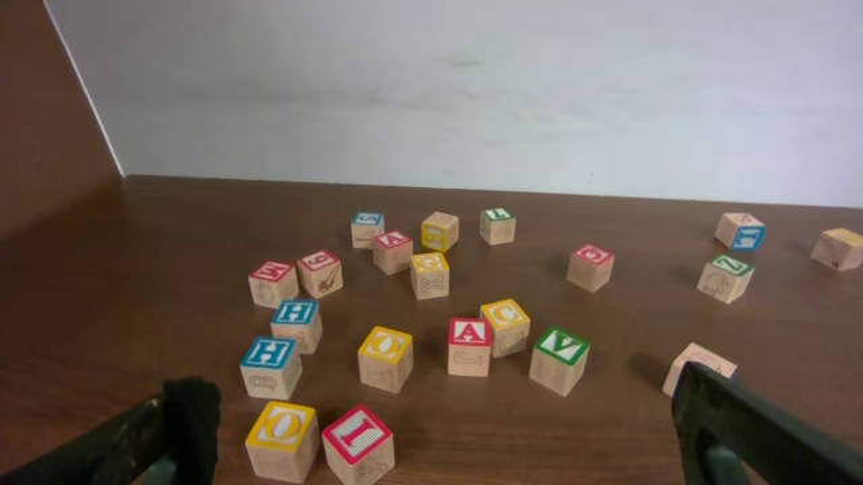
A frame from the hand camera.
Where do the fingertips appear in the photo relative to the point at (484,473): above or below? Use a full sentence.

In the photo, the fingertips are above the point at (484,473).

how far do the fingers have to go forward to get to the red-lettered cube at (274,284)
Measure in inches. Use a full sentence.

The forward distance from the fingertips along the gripper's axis to the red-lettered cube at (274,284) is 10.0 inches.

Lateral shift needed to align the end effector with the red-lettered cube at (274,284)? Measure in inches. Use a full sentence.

With respect to the gripper tips, the lateral displacement of the red-lettered cube at (274,284) is 5.4 inches left.

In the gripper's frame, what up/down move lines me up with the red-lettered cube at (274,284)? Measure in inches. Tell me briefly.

You'd move 5.0 inches down.

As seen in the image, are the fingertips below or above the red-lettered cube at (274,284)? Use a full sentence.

The fingertips appear below the red-lettered cube at (274,284) in the image.

